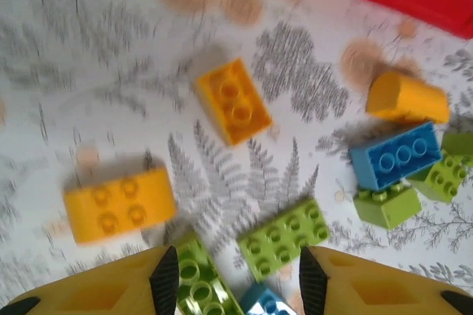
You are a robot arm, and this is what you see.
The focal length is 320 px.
[request] For someone standing behind the camera and facing the same way, is the orange brick at (232, 112) to their left or right of the rounded orange block at (119, 204)?
[reply] right
[request] If the long blue brick at (395, 155) were pushed sideways until it fit snugly against the orange brick at (232, 112), which way would it travel in the photo, right or left?
[reply] left
